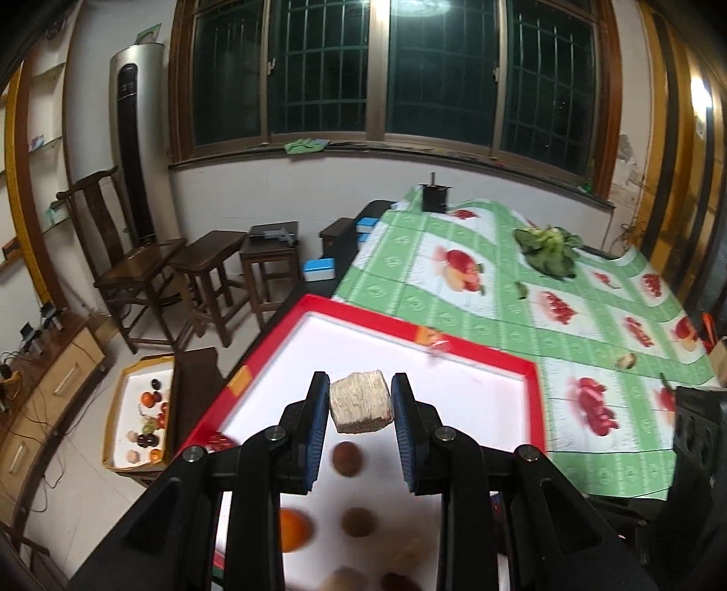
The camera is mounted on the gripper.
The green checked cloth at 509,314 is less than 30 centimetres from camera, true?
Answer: No
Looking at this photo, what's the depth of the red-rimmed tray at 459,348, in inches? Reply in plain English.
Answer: Relative to the camera, the red-rimmed tray at 459,348 sits at a depth of 10.5 inches.
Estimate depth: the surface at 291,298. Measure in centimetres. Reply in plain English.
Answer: The distance from the camera to the surface at 291,298 is 35.6 centimetres.
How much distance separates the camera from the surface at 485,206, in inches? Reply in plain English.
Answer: Relative to the camera, the surface at 485,206 sits at a depth of 22.2 inches.
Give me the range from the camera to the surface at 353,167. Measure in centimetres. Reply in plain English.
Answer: The surface at 353,167 has a depth from the camera of 125.8 centimetres.
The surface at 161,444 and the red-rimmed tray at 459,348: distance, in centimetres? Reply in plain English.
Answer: The Euclidean distance from the surface at 161,444 to the red-rimmed tray at 459,348 measures 56.0 centimetres.
